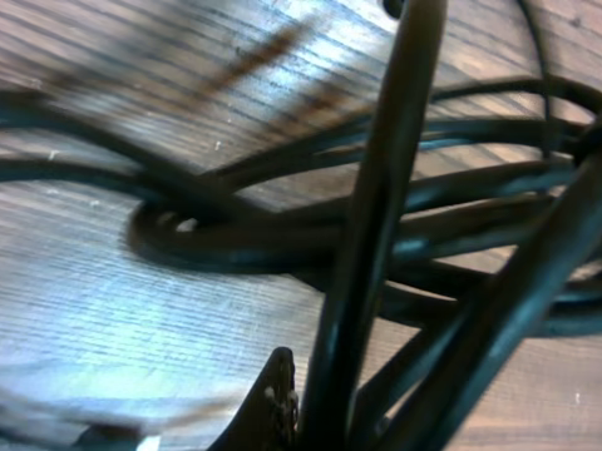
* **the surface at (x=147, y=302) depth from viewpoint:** 16.0 centimeters.
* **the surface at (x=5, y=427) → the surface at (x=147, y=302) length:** 7.8 centimeters.
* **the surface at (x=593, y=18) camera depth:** 16.0 centimeters.
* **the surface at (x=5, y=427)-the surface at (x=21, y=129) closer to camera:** The surface at (x=21, y=129).
